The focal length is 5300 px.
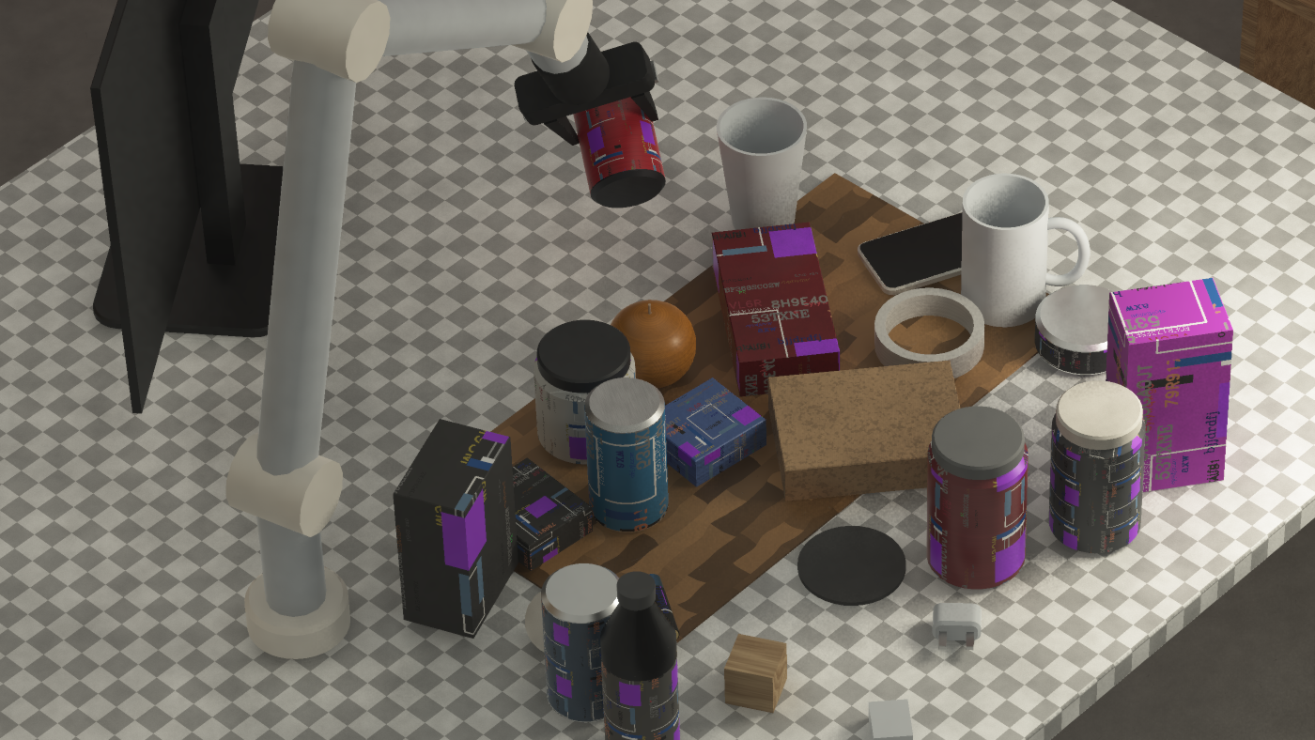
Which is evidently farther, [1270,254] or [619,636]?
[1270,254]

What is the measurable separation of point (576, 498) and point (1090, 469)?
42.9cm

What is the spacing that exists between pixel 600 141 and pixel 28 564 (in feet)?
2.007

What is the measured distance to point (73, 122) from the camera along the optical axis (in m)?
5.746

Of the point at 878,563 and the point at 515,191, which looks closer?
the point at 878,563

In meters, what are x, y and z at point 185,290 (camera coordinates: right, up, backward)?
(-0.412, 0.069, -4.624)

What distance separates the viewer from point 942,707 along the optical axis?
4246 millimetres

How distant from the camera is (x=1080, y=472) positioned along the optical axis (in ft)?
14.120

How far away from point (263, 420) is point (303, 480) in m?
0.057

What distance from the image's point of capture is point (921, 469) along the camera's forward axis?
14.476ft

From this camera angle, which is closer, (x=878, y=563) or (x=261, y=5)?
(x=878, y=563)

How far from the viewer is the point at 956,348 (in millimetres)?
4518

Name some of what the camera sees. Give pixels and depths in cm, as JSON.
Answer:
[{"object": "bottle", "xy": [639, 666], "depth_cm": 410.9}, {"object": "mug", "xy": [1011, 248], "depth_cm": 451.1}]

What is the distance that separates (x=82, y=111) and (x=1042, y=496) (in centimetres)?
168.4

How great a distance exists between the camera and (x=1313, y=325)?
14.981ft

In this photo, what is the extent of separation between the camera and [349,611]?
434.4 centimetres

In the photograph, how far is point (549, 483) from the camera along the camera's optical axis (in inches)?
173.33

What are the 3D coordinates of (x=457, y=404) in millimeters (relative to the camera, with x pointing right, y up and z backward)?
(-170, -29, -4523)
